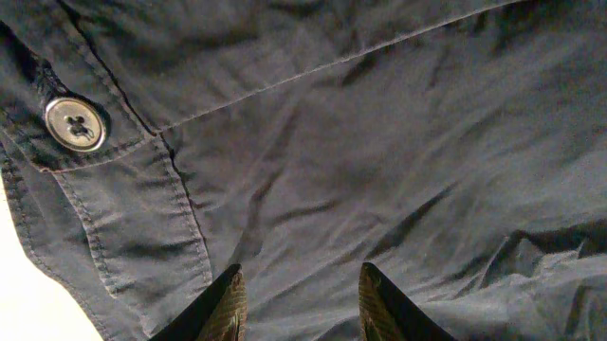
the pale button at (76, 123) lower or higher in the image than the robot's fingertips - Higher.
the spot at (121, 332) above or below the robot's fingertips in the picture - Below.
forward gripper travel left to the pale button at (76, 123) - 3.8 cm.
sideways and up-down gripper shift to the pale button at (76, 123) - Left 8.3 cm; up 3.9 cm.
